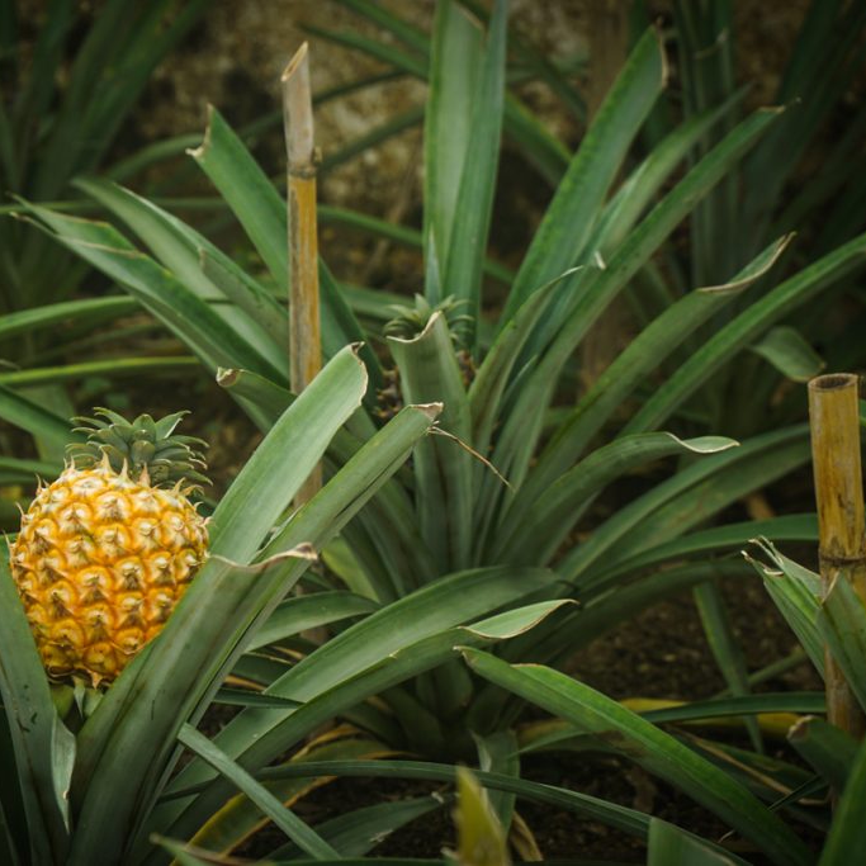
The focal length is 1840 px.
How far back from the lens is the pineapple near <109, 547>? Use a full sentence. The pineapple near <109, 547> appears at a camera distance of 120 centimetres.
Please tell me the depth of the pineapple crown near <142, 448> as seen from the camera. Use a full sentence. The pineapple crown near <142, 448> lies at roughly 127 centimetres from the camera.
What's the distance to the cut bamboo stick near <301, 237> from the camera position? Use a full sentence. The distance between the lens and the cut bamboo stick near <301, 237> is 136 centimetres.
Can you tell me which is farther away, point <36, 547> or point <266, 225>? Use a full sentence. Given point <36, 547> and point <266, 225>, the farther one from the lens is point <266, 225>.
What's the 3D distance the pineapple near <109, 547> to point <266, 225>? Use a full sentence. Taking depth into account, the pineapple near <109, 547> and point <266, 225> are 43 centimetres apart.
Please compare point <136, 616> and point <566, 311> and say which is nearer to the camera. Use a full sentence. Comparing point <136, 616> and point <566, 311>, the smaller distance from the camera belongs to point <136, 616>.
